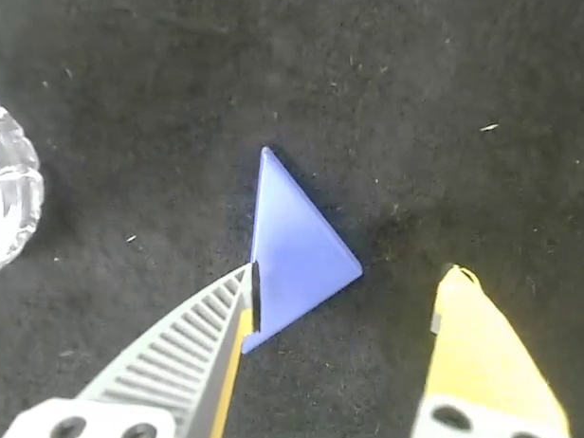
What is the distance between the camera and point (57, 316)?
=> 144 mm from the camera.
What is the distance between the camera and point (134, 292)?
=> 142 mm from the camera.
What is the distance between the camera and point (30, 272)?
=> 140 mm from the camera.
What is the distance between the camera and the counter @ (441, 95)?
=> 126 mm from the camera.
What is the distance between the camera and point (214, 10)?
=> 119 mm from the camera.
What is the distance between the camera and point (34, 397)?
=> 152 mm from the camera.
